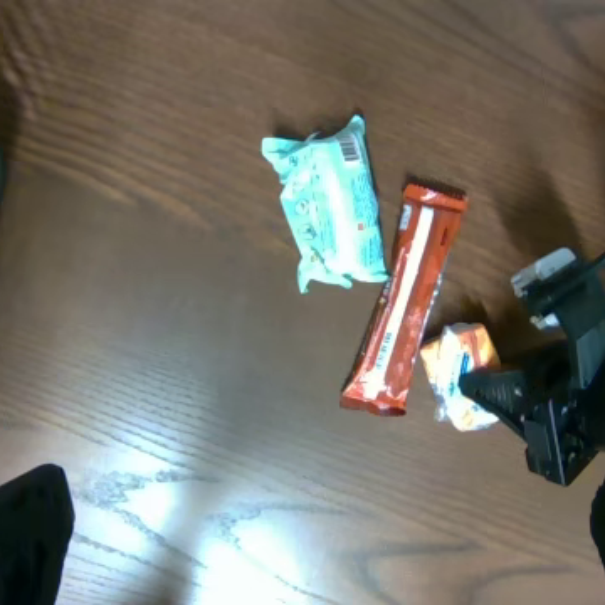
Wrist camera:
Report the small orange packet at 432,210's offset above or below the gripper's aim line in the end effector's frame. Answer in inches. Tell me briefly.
It's 1.9 in down in the gripper's frame.

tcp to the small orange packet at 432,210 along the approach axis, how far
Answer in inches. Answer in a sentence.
The gripper's remaining advance to be level with the small orange packet at 432,210 is 13.1 in.

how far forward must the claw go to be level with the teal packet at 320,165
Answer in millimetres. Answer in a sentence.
The teal packet at 320,165 lies ahead of the gripper tips, along the gripper axis, by 318 mm.

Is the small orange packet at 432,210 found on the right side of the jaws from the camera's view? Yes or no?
yes

